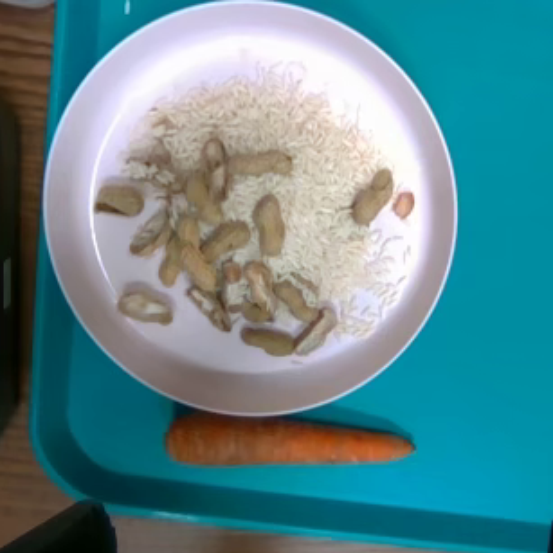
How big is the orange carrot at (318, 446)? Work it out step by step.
Physical size ≈ 12.6 cm
Edge pixels: (166, 436), (409, 453)
Size in the image = √((409 − 166)² + (453 − 436)²) = 244 px
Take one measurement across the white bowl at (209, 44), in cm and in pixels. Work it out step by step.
Physical size ≈ 18.5 cm
Edge pixels: (44, 208), (456, 208)
Size in the image = 456 − 44 = 412 px
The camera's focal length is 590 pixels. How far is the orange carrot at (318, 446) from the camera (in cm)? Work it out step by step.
Depth = focal length × physical size ÷ size in the image = 590 × 12.6 ÷ 244 = 30.5 cm
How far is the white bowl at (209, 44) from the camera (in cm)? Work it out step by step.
Depth = focal length × physical size ÷ size in the image = 590 × 18.5 ÷ 412 = 26.5 cm
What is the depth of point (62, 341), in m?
0.290
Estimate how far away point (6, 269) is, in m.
0.266
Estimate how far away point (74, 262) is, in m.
0.267
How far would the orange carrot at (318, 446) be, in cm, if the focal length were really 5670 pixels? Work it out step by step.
Depth = focal length × physical size ÷ size in the image = 5670 × 12.6 ÷ 244 = 292.8 cm
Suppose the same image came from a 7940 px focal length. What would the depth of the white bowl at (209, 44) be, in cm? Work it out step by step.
Depth = focal length × physical size ÷ size in the image = 7940 × 18.5 ÷ 412 = 356.5 cm
